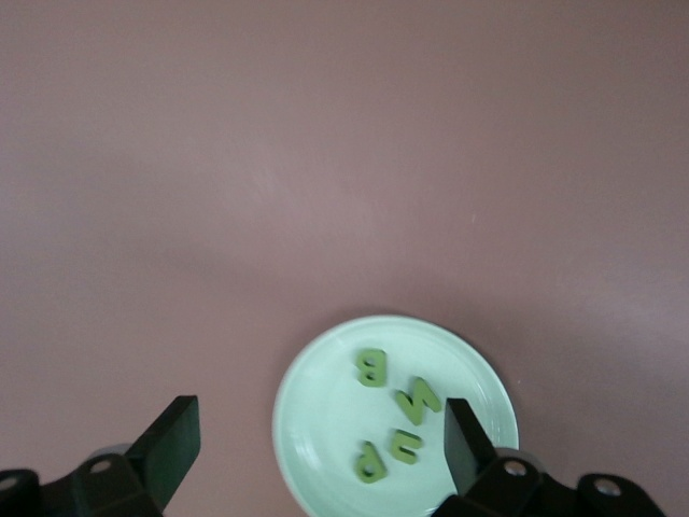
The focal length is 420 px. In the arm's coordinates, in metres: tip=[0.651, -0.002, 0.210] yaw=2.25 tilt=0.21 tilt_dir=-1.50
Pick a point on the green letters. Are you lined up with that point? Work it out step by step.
Green letters: pixel (373, 367)
Going straight down, the gripper lands at: (377, 340)
Gap right in the picture ≈ -0.004 m
Gap up in the picture ≈ -0.022 m
Picture right, in the arm's axes = (cos(yaw), sin(yaw)) = (cos(2.25), sin(2.25)) = (-0.628, 0.778)
Picture up, in the arm's axes = (-sin(yaw), cos(yaw)) = (-0.778, -0.628)
Move = gap right × picture right + gap up × picture up = -0.004 × (-0.628, 0.778) + (-0.022) × (-0.778, -0.628) = (0.020, 0.011) m
Goal = tip + move = (0.651, -0.002) + (0.020, 0.011) = (0.671, 0.009) m
Distance to move = √(0.020² + 0.011²) = 0.023 m
Lined up (within 0.02 m)? 0.023 ≥ 0.02, so no
